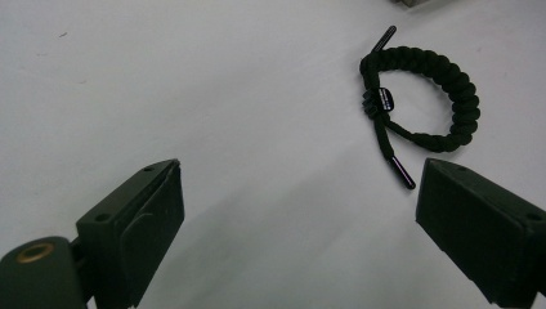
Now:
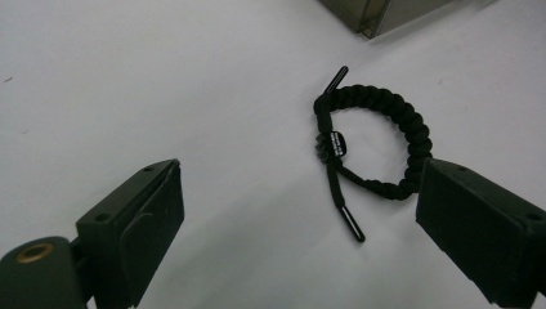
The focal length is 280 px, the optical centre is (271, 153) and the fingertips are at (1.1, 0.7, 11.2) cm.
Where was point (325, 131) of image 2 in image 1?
[373, 87]
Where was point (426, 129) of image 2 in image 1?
[473, 87]
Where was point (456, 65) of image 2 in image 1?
[495, 33]
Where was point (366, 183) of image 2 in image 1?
[414, 136]
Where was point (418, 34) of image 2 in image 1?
[456, 4]
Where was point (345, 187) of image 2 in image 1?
[394, 139]
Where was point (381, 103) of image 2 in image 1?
[425, 65]
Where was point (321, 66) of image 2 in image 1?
[362, 31]
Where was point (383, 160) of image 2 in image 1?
[427, 117]
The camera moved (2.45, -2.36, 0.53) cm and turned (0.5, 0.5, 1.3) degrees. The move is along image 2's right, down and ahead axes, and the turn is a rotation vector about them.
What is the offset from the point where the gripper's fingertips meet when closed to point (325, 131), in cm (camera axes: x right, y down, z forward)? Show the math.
In image 1: (373, 87)
Lens distortion: small
With the camera's turn undone = (373, 87) rotated by (-0.5, -0.5, -1.3) degrees = (369, 88)
Shift in x = 369 - 325 = 44 px
Pixels from centre = 369 - 271 = 98 px
Depth = (focal length * move right - pixels from centre * move ahead) / shift = (280 * 2.45 - 98 * 0.53) / 44 = (686 - 51.94) / 44 = 634.06 / 44 = 14.4 cm
Right of the camera = (x - centre x) * depth / focal length = (325 - 271) * 14.4 / 280 = 2.8 cm
Down from the camera = (y - centre y) * depth / focal length = (131 - 153) * 14.4 / 280 = -1.1 cm
Offset = (right, down, depth) - fingertips = (2.8, -1.1, 14.4) - (1.1, 0.7, 11.2) = (1.7, -1.8, 3.2) cm
Between the fingers? no
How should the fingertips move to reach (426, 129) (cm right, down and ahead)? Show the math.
In image 1: (473, 87)
Lens distortion: small
With the camera's turn undone = (473, 87) rotated by (-0.5, -0.5, -1.3) degrees = (467, 85)
Shift in y = 85 - 129 = -44 px
Pixels from centre = 85 - 153 = -68 px
Depth = (focal length * move down - pixels from centre * move ahead) / shift = (280 * (-2.36) - (-68) * 0.53) / (-44) = (-660.8 - (-36.04)) / (-44) = -624.76 / (-44) = 14.2 cm
Right of the camera = (x - centre x) * depth / focal length = (426 - 271) * 14.2 / 280 = 7.9 cm
Down from the camera = (y - centre y) * depth / focal length = (129 - 153) * 14.2 / 280 = -1.2 cm
Offset = (right, down, depth) - fingertips = (7.9, -1.2, 14.2) - (1.1, 0.7, 11.2) = (6.8, -1.9, 3.0) cm
Between the fingers? no
